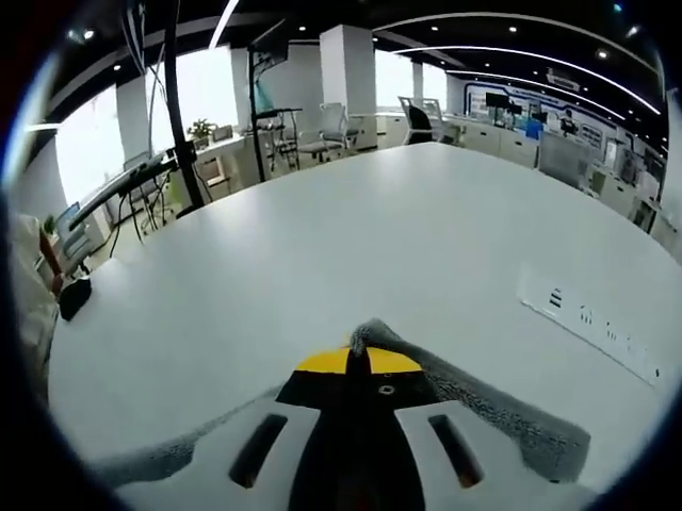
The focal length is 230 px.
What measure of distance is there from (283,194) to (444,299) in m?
0.303

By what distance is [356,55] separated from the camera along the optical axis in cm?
304.2

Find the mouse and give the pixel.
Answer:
[72,297]

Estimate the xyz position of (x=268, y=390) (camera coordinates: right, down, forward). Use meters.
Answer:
(-0.052, 0.087, 0.112)

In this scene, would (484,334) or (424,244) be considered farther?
(424,244)

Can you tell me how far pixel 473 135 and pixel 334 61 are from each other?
3.014 metres

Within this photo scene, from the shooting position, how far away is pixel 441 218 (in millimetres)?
267

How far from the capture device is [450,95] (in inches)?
195.68

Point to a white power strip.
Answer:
(591, 319)

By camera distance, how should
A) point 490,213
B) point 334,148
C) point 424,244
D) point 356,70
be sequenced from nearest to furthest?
point 424,244, point 490,213, point 334,148, point 356,70

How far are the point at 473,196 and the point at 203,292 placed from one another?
0.392 m

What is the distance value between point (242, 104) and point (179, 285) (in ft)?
15.103

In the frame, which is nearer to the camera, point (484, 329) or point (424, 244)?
point (484, 329)

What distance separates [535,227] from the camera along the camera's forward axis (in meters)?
0.245

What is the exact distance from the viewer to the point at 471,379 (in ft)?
0.357

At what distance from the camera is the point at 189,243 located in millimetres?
257

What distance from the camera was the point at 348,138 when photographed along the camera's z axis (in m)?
3.151

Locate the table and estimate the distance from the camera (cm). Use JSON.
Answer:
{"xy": [352, 256], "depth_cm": 21.7}

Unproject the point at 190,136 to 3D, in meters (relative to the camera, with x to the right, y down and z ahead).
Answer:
(-2.011, -1.400, 2.008)

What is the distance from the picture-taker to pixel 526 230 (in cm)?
23.9

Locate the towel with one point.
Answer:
[501,421]
